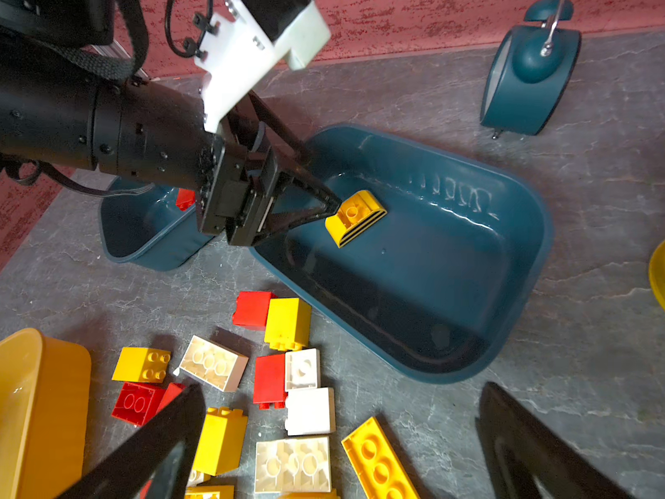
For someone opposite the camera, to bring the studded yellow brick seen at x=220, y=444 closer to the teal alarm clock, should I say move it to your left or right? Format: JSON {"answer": "left"}
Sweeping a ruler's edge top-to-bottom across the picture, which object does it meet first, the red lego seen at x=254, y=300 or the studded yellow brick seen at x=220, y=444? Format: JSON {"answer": "the red lego"}
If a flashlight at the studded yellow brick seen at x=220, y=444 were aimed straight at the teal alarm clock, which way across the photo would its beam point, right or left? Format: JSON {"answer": "right"}
